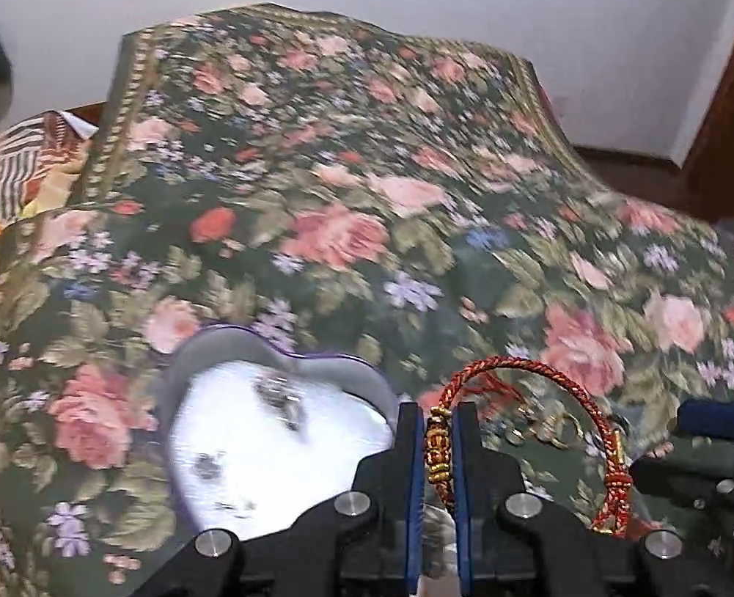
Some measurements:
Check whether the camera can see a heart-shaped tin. yes
